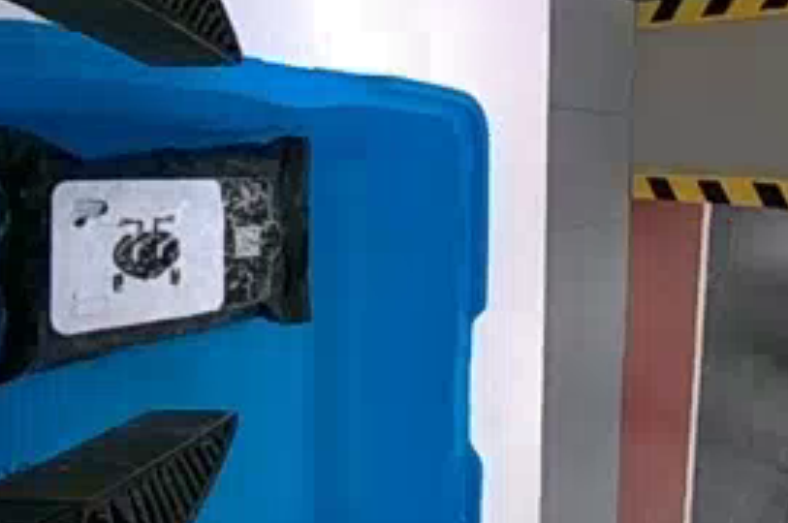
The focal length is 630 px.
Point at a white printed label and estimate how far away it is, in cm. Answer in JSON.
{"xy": [138, 230], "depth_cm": 23.8}
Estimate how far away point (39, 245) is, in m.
0.214
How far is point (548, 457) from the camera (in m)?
2.113
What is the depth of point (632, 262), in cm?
249.5
